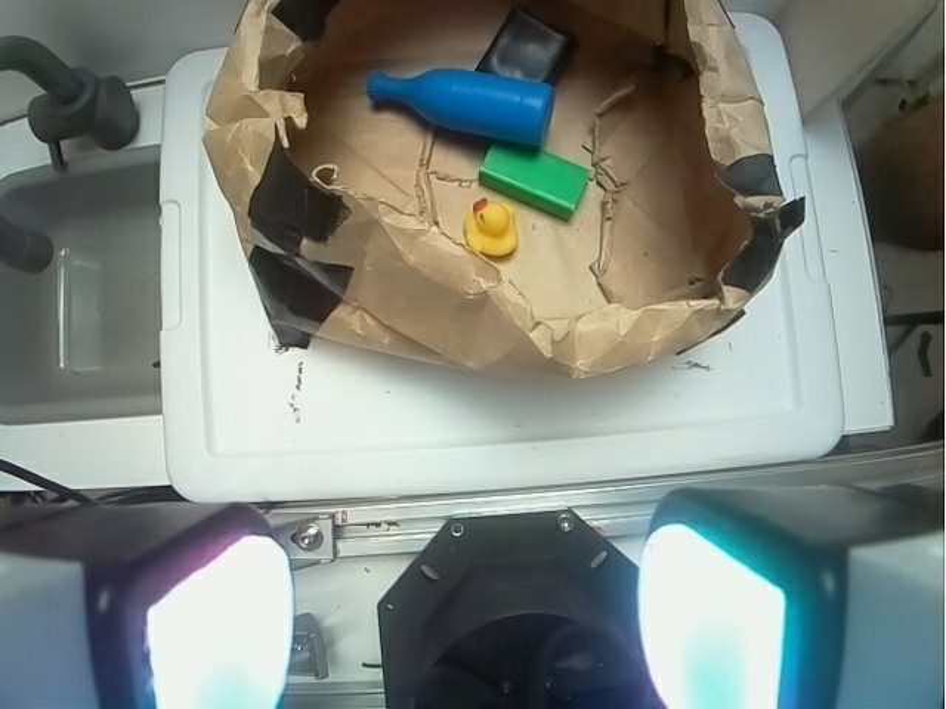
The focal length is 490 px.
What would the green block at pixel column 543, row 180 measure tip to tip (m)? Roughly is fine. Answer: 0.06 m.
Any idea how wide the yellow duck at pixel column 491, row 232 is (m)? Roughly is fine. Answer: 0.03 m.
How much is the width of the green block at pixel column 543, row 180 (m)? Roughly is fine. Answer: 0.03 m.
